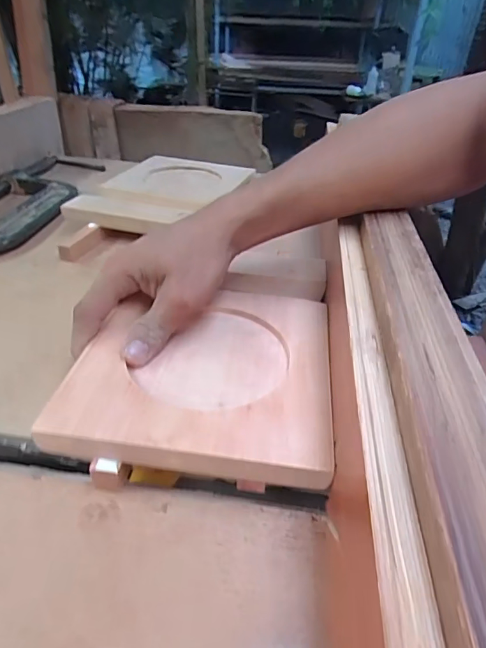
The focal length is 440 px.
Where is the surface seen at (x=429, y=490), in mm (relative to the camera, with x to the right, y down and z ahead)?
(64, 57, 151)

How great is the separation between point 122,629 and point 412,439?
0.514 ft

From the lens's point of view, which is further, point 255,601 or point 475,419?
point 255,601

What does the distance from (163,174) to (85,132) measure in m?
1.107

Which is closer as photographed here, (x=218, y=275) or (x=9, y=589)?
(x=9, y=589)

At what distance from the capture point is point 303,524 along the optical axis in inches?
9.75

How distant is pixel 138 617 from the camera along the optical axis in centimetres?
20.6

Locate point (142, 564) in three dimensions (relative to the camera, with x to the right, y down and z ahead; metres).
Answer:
(-0.052, 0.124, 0.227)

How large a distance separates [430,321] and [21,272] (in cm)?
41.1

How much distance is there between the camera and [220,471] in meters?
0.246

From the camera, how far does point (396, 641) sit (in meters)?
0.124

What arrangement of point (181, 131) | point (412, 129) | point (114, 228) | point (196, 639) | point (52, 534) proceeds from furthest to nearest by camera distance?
point (181, 131), point (114, 228), point (412, 129), point (52, 534), point (196, 639)

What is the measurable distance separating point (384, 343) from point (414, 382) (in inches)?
1.87

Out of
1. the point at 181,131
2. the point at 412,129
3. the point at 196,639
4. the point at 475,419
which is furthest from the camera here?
the point at 181,131

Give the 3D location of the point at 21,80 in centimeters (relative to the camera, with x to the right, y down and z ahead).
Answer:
(-72.2, -79.5, 143.9)

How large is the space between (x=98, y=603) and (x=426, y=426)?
0.567 feet

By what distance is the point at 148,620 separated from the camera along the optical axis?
206mm

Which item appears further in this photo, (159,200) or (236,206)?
(159,200)

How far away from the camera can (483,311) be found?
2500 mm

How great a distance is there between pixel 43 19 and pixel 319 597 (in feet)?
5.541

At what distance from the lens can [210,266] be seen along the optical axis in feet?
1.029

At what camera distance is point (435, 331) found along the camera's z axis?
8.71 inches

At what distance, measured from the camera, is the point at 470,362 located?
20.2 cm
